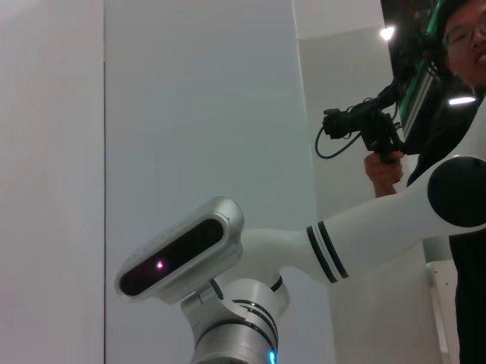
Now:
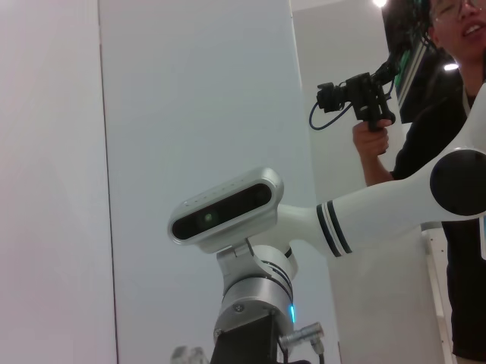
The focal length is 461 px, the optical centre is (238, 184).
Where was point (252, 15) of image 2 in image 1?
[257, 37]
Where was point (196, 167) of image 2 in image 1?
[194, 186]
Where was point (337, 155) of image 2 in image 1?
[341, 181]
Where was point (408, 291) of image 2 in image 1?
[411, 325]
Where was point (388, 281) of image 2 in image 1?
[391, 314]
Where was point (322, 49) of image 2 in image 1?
[328, 76]
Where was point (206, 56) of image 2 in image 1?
[209, 75]
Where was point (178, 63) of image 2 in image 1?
[181, 81]
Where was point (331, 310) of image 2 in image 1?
[329, 341]
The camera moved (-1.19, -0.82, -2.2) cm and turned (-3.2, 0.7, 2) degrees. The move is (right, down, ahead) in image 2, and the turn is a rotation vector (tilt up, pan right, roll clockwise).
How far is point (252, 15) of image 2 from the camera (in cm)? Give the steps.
Same point in image 1: (257, 37)
Lens distortion: small
Without the rotation = (257, 37) rotated by (3.2, -0.7, -2) degrees = (246, 8)
Parallax in y = 8 − 15 = -7 px, too small to triangulate
Estimated depth ≈ 93.2 cm
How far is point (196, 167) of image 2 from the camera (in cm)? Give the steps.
Same point in image 1: (194, 186)
Lens distortion: small
Without the rotation = (194, 186) rotated by (3.2, -0.7, -2) degrees = (188, 162)
Parallax in x = 188 − 196 = -8 px, too small to triangulate
Estimated depth ≈ 89.5 cm
